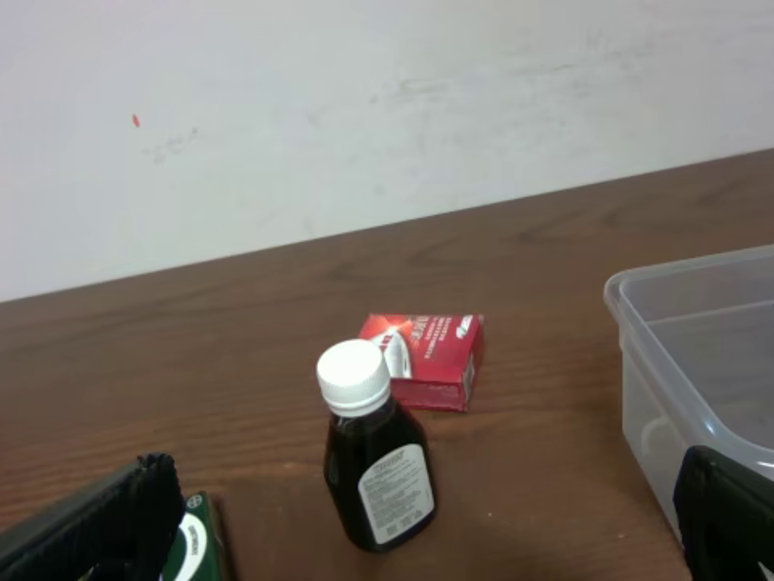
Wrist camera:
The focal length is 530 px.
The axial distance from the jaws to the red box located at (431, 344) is 9 inches.
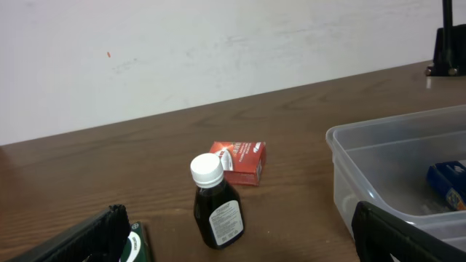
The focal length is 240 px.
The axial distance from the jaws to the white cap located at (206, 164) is 4 inches.
